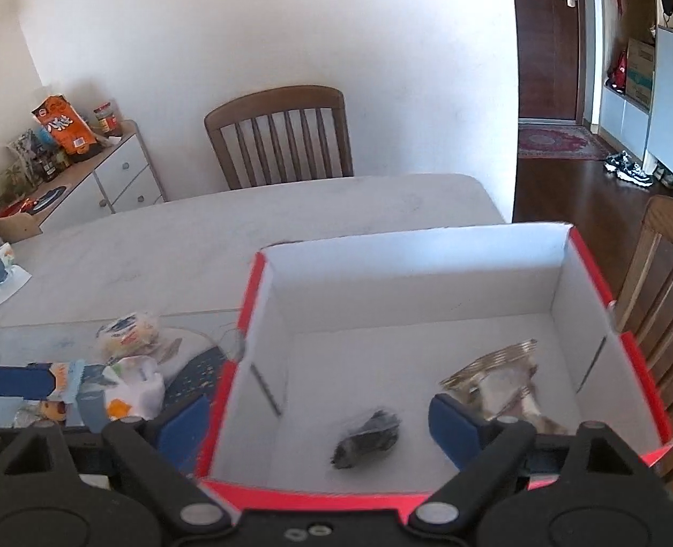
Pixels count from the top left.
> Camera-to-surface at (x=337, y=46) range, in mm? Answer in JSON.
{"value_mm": 1052}
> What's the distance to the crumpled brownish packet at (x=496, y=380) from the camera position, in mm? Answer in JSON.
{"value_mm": 274}
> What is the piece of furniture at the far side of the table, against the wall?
It is a wooden chair with a slatted back.
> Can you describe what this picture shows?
A gripper reaches over a table holding a white open box with red edges that has a gold packet and a small dark item inside, with other wrapped items to the left and a chair, a cabinet and a doorway behind.
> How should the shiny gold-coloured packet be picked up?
Grip it gently by a crimped end or edge so the wrapper doesn't tear and whatever is inside isn't crushed.
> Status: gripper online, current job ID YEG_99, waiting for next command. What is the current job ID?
YEG_99
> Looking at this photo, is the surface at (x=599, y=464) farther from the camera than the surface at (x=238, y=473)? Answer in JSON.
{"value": false}
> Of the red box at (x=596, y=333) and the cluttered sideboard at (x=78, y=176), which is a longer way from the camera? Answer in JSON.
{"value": "cluttered sideboard"}
